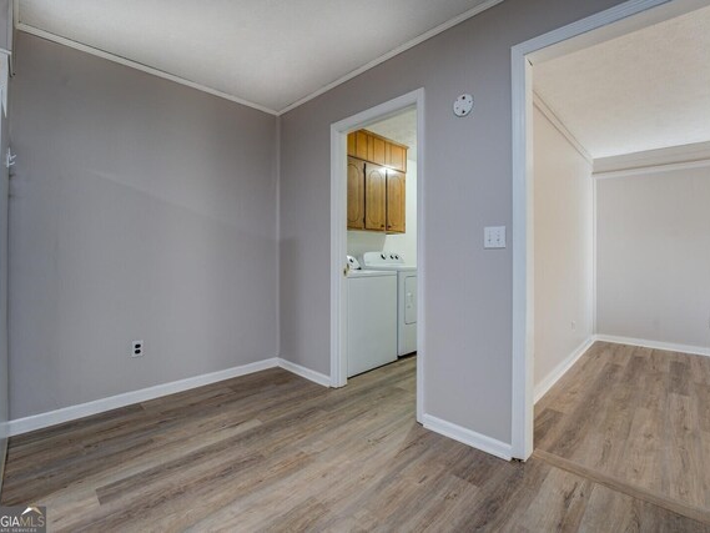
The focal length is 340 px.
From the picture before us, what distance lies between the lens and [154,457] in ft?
6.08

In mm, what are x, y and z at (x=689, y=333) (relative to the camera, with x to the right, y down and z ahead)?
(3815, 768, 3774)

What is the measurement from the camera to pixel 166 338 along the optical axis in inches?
105

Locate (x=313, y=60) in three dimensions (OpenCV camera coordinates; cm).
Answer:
(-29, -145, 242)

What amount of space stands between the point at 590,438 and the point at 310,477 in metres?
1.65

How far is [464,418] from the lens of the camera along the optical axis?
1.96 m

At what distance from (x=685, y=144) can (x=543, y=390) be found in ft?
11.3

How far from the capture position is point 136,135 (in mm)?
2523

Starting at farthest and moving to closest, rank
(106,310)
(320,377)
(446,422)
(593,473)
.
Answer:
(320,377), (106,310), (446,422), (593,473)

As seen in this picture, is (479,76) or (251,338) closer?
(479,76)

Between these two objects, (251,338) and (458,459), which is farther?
(251,338)

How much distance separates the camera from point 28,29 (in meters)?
2.10

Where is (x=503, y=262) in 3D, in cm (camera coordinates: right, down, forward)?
(79, -2, 179)

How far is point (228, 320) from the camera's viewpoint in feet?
9.87

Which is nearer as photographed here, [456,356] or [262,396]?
[456,356]

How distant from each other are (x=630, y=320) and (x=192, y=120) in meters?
5.27

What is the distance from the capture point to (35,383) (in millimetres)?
2151

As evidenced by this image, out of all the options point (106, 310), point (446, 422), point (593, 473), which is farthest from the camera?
point (106, 310)

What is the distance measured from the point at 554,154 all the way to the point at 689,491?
8.29 ft

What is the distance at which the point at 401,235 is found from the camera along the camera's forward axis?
4.67m

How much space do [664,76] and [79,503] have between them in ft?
13.9

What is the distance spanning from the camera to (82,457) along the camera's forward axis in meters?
1.85

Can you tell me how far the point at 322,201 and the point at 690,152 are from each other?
4214 mm
